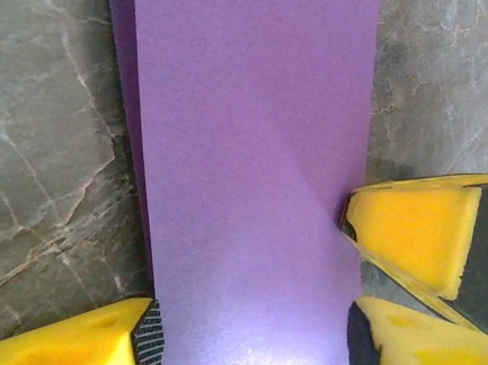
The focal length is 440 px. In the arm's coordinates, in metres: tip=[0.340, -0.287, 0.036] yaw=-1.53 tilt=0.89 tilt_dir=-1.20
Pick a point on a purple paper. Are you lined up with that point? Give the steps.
Purple paper: at (255, 113)
Where the gripper would land if lowered vertically: (190, 291)
Gap right in the image: about 0.022 m
Gap up in the image: about 0.041 m
Image right, in the arm's axes = (cos(yaw), sin(yaw)) = (cos(-1.53), sin(-1.53)) = (0.041, -0.999)
Image up, in the arm's axes = (-sin(yaw), cos(yaw)) = (0.999, 0.041)
Move = gap right * image right + gap up * image up = 0.022 * (0.041, -0.999) + 0.041 * (0.999, 0.041) = (0.042, -0.020) m
Target = tip + move = (0.340, -0.287) + (0.042, -0.020) = (0.382, -0.307) m
Distance to move = sqrt(0.042^2 + (-0.020)^2) = 0.047 m
Lined up (within 0.02 m)? 0.047 >= 0.02, so no
